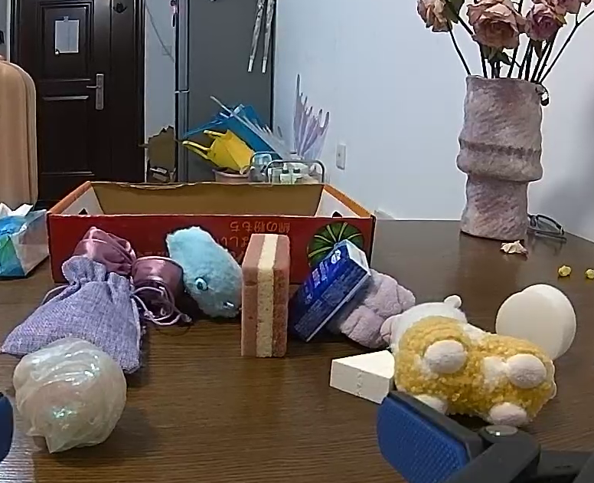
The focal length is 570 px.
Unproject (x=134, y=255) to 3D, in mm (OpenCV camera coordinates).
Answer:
(-148, 13, 508)

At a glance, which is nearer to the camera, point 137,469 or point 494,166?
point 137,469

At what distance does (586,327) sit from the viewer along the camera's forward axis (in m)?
0.512

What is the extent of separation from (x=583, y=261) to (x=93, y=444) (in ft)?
2.374

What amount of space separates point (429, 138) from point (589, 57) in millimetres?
675

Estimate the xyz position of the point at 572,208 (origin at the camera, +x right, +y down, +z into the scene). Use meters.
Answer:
(0.511, -0.062, 0.968)

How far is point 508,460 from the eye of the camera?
8.8cm

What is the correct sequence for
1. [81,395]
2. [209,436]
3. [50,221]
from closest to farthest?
[81,395]
[209,436]
[50,221]

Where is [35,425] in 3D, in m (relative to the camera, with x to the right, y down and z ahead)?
(-0.133, 0.096, 0.264)

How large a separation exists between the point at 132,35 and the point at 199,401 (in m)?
4.909

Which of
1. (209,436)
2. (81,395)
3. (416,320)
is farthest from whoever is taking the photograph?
(416,320)

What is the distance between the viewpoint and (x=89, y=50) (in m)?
4.598

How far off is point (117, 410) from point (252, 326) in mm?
146

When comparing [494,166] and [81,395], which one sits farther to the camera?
[494,166]

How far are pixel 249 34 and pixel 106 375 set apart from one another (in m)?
3.225

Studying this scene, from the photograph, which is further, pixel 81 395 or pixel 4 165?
pixel 4 165

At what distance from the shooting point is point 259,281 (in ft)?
1.327

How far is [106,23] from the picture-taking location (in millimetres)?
4580

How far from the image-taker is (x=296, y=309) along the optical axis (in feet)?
1.481

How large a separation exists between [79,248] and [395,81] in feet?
4.719

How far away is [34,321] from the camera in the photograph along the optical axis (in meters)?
0.364

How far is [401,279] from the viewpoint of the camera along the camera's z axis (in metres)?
0.630

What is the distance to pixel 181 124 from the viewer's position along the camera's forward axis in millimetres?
3296
